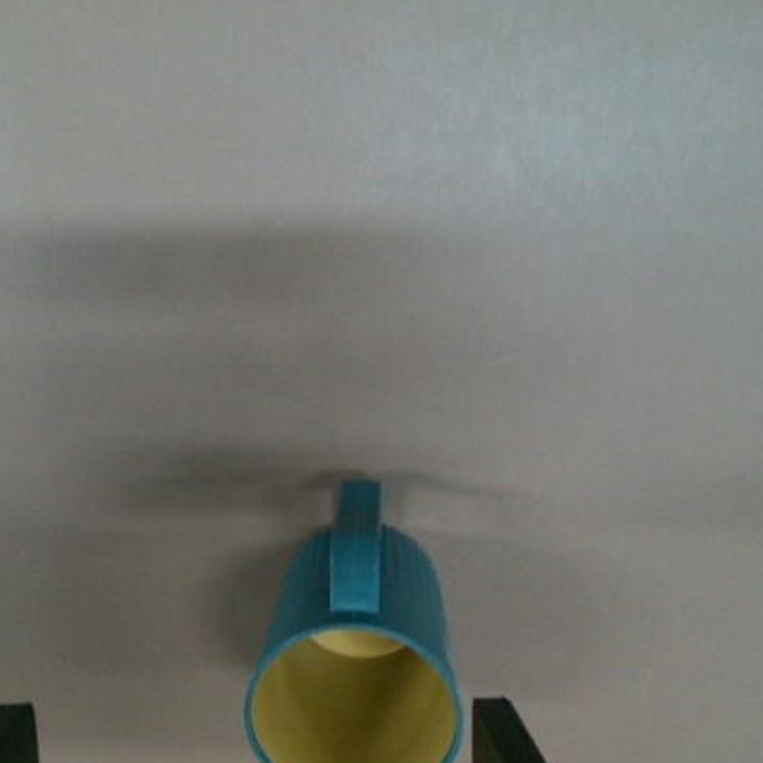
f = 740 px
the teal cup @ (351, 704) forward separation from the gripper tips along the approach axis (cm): 17.1
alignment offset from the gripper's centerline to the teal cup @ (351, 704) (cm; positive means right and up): [3.3, -8.3]
